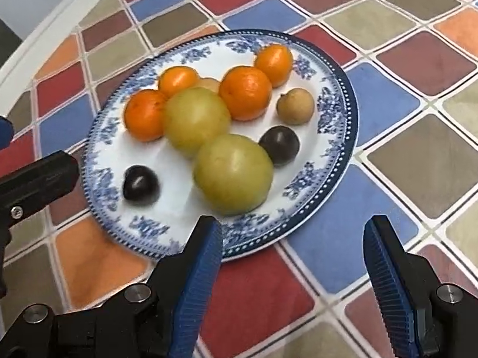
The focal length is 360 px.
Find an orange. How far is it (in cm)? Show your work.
Position in the image: (246, 87)
Edges: (233, 68), (260, 115)
Size in the image = √((260 − 233)² + (115 − 68)²) = 54 px
True size ≈ 4.0 cm
Depth = focal length × true size ÷ size in the image = 360 × 4.0 ÷ 54 = 26.7 cm
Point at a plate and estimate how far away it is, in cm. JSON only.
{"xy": [158, 230], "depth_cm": 21.4}
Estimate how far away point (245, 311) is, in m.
0.19
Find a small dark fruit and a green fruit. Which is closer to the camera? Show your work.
Small dark fruit: at (282, 145), depth ≈ 23.1 cm
Green fruit: at (233, 172), depth ≈ 20.0 cm
Depths: 20.0 < 23.1
Answer: green fruit
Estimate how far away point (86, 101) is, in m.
0.32
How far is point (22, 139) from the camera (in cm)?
30.3
